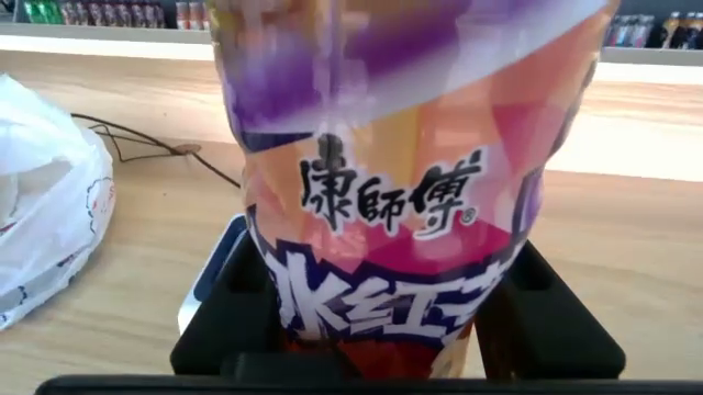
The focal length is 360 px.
the surface at (598, 284) depth - 0.32m
the surface at (142, 100) vs the surface at (65, 156) farther - the surface at (142, 100)
spatial distance the surface at (598, 284) to the surface at (163, 153) - 0.56m
the surface at (654, 130) to the surface at (607, 309) dist - 0.24m
depth of the surface at (607, 309) - 0.30m
the surface at (163, 153) depth value - 0.52m
the surface at (109, 212) depth - 0.38m
the surface at (654, 130) distance to camera - 0.41m
